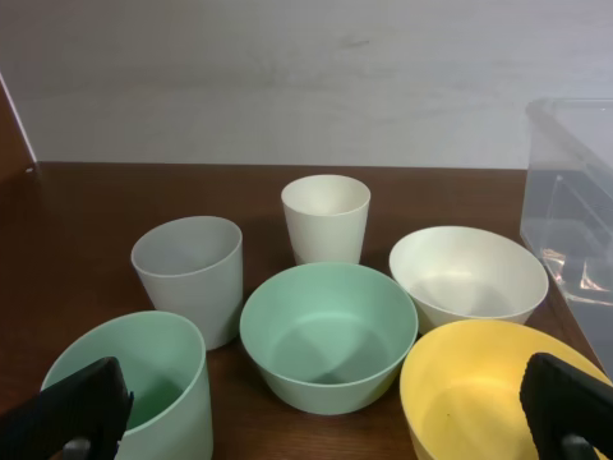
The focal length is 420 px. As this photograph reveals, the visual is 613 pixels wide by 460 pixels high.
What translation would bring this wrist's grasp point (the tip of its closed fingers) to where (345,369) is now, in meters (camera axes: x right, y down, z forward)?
(0.023, 0.065, 0.198)

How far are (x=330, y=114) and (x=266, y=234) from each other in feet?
0.738

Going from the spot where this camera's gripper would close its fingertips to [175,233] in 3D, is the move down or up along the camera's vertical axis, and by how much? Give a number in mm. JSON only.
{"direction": "up", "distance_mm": 31}

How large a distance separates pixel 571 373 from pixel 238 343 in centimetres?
27.9

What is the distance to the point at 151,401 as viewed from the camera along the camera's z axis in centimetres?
25.7

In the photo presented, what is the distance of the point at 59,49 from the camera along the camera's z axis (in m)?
0.609

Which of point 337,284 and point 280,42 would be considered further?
point 280,42

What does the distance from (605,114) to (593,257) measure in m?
0.188

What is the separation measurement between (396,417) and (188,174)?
0.476 m

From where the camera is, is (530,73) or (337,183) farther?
(530,73)

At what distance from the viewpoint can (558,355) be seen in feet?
0.795

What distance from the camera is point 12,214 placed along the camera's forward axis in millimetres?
546

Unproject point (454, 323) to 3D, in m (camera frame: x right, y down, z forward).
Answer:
(0.094, 0.060, 0.260)

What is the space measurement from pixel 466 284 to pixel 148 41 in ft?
1.715

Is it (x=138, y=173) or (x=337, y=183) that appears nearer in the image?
(x=337, y=183)

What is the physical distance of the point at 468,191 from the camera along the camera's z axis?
1.752 feet

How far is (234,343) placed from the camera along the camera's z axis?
12.92 inches

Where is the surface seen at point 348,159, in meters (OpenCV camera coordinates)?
(0.063, -0.106, 0.620)

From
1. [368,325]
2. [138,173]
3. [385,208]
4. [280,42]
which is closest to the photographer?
[368,325]

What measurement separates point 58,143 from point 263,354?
1.914 ft

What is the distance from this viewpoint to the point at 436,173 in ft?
1.927

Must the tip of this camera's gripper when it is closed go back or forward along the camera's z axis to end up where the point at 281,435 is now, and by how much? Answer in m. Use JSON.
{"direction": "forward", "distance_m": 0.164}

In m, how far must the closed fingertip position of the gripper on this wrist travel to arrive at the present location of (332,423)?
0.192

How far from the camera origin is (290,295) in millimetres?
323

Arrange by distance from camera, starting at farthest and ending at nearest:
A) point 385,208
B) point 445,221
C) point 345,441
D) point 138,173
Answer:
point 138,173 > point 385,208 > point 445,221 > point 345,441

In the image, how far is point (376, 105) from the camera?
57.6 centimetres

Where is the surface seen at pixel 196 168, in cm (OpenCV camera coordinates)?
(-16.8, -9.5, 64.5)
